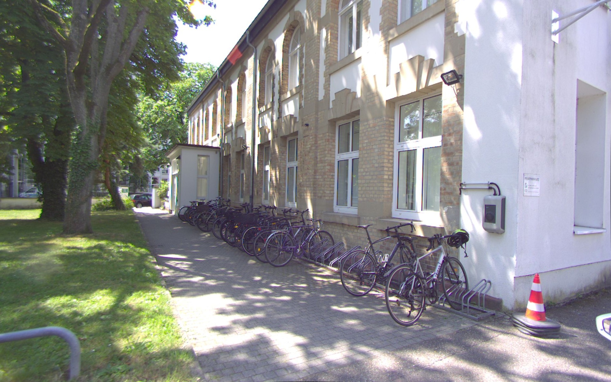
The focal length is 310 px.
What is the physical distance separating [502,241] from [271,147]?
8.20 meters

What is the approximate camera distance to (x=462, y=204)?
15.2 ft

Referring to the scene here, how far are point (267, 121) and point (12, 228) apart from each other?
27.8 ft

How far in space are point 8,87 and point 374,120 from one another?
48.5 ft

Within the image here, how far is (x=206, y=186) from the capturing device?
16921mm

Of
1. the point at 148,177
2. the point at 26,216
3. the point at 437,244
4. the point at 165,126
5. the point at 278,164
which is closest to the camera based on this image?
the point at 437,244

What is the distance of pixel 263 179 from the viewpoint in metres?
12.5

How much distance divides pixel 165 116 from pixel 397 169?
29.4 m

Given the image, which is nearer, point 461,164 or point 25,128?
point 461,164

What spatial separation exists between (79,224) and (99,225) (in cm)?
263

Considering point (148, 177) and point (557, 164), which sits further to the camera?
point (148, 177)

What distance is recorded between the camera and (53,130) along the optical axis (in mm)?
13701

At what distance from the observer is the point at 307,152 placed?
8.74 m

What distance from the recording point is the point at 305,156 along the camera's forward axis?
8771 mm

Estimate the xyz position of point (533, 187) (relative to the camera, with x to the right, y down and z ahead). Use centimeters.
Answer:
(308, -8, 427)

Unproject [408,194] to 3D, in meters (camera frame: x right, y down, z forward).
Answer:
(2.15, 0.02, 6.66)

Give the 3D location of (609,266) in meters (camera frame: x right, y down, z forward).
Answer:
(5.51, 1.29, 5.72)

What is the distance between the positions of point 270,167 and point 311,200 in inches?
122

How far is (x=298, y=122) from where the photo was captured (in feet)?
30.6

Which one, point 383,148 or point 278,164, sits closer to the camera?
point 383,148

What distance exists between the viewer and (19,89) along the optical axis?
35.7 feet

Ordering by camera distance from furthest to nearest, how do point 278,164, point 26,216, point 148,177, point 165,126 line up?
point 148,177
point 165,126
point 26,216
point 278,164

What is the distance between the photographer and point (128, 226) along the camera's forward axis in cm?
1108
